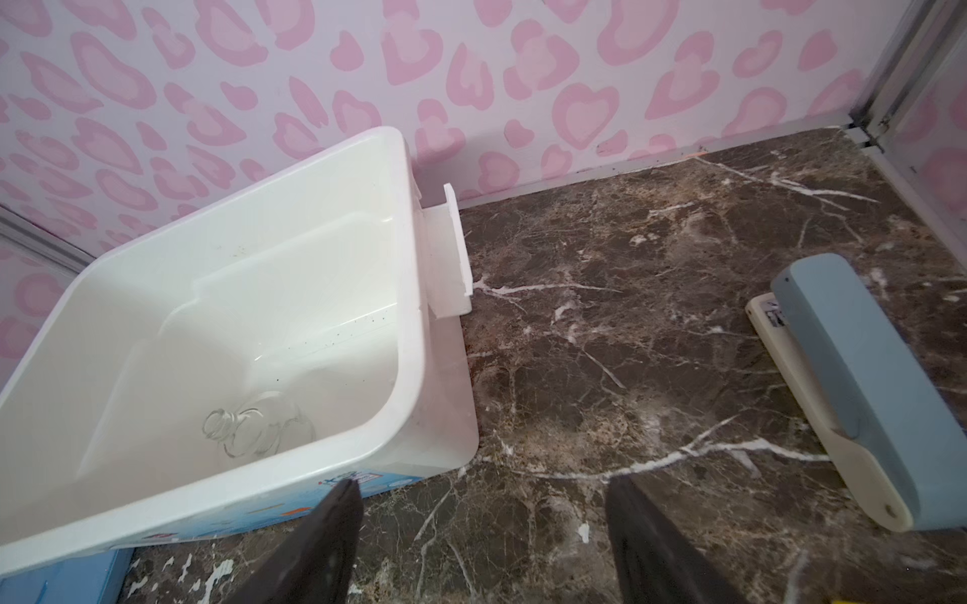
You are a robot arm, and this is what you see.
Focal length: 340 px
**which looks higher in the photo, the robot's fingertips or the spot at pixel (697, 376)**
The spot at pixel (697, 376) is higher in the photo.

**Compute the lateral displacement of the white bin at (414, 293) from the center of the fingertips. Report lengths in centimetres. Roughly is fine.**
Estimate: 3 cm left.

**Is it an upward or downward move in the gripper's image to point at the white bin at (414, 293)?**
In the picture, up.

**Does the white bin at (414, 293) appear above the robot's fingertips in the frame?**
Yes.

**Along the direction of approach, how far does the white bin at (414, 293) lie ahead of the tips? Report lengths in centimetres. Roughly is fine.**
About 9 cm along the axis.

